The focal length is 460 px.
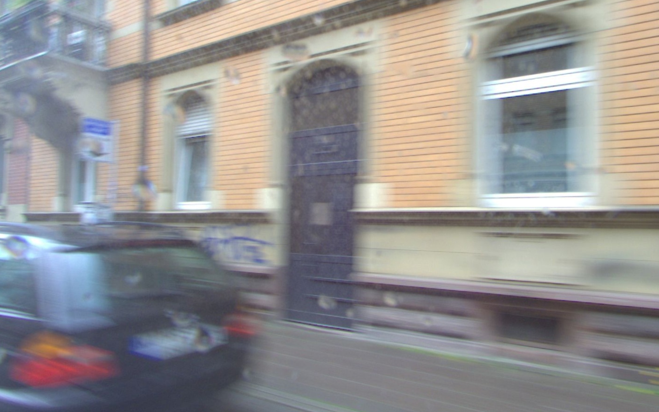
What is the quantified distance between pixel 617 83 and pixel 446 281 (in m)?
2.61

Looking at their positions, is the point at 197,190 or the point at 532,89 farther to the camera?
the point at 197,190

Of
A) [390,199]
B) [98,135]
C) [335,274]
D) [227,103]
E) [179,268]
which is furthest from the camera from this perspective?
[98,135]

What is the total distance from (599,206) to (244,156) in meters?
5.02

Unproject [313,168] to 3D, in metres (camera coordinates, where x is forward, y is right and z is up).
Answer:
(6.60, -0.23, 0.51)

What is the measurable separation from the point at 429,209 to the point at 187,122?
5090mm

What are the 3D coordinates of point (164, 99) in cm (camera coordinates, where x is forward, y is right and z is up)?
(854, -296, 185)

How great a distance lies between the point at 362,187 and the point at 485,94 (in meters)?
1.84

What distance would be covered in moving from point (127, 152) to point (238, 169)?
2.86 meters

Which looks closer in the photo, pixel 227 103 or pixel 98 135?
pixel 227 103

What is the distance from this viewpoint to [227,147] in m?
7.49

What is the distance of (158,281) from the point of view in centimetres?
364

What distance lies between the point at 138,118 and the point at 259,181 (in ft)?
10.7

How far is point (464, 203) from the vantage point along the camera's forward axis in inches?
201

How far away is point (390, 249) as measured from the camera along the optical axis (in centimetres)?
565

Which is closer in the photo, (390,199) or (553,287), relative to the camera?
(553,287)

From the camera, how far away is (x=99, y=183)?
30.9 feet

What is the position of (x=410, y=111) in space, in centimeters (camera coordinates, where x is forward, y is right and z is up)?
(557, 99, 112)

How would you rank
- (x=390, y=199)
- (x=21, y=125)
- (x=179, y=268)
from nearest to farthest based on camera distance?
1. (x=179, y=268)
2. (x=390, y=199)
3. (x=21, y=125)

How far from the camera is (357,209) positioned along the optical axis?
6.22m

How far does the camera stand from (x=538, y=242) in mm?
4638

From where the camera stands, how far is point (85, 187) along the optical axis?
10689 mm

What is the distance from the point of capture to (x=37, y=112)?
10191 millimetres
